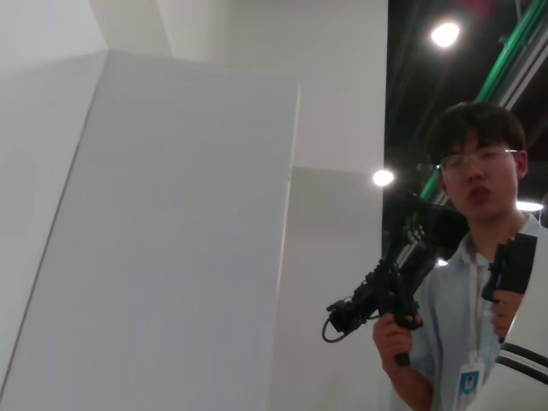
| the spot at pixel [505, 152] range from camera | 104.5 cm. |
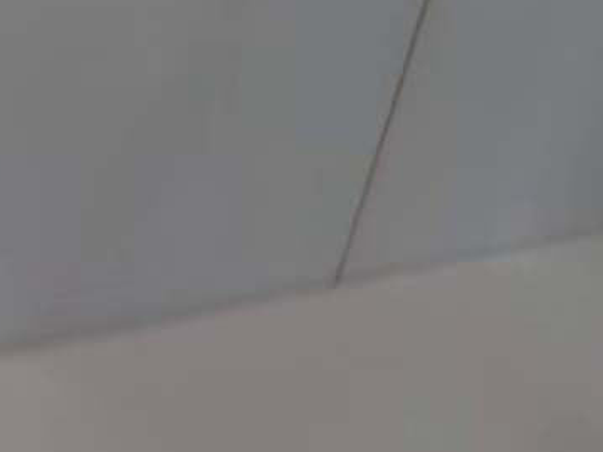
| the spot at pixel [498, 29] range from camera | 51.0 cm. |
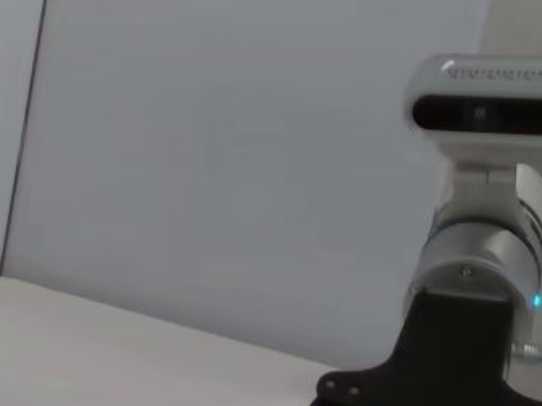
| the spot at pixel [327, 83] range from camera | 85.4 cm. |
